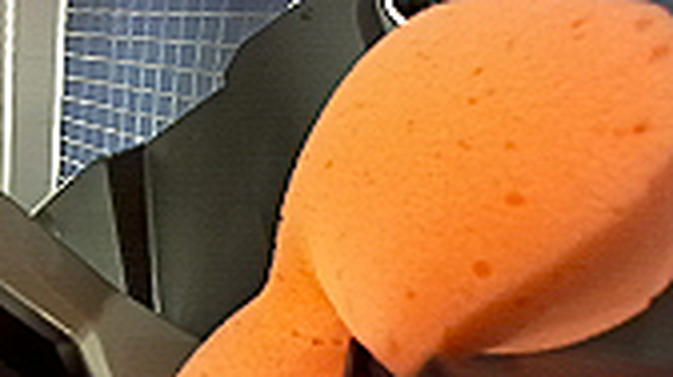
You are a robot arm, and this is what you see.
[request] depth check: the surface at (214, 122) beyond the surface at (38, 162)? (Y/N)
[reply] N.
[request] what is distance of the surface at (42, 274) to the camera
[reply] About 178 millimeters.
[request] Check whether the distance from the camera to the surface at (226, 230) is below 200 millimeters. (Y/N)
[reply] N.
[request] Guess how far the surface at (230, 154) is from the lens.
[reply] About 333 millimeters.
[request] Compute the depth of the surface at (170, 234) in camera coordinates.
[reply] About 374 millimeters.
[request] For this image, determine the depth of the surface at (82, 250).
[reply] About 401 millimeters.
